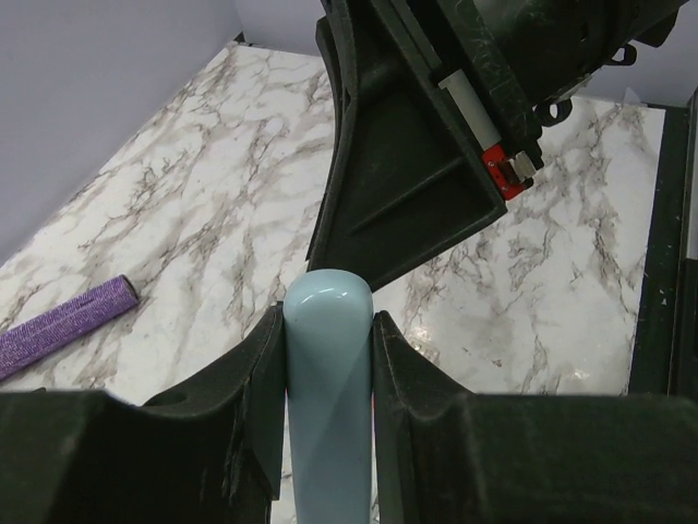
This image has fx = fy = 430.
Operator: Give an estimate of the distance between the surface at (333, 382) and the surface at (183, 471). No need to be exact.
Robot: Approximately 8 cm
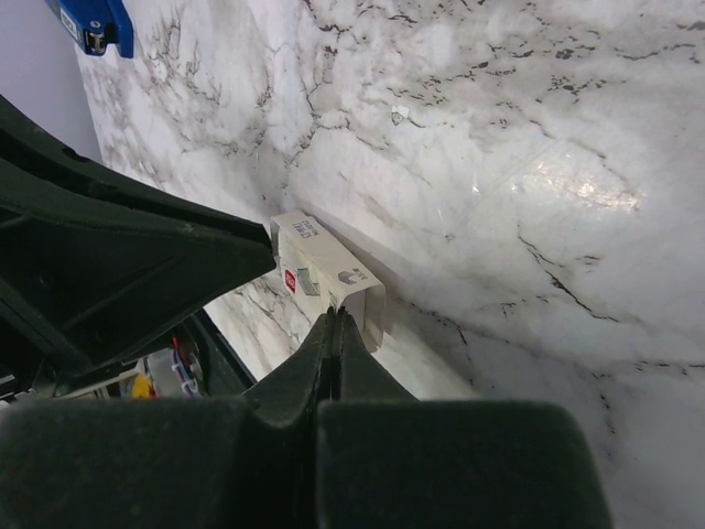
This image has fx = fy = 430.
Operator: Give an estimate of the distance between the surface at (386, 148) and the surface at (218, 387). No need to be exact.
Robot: Approximately 35 cm
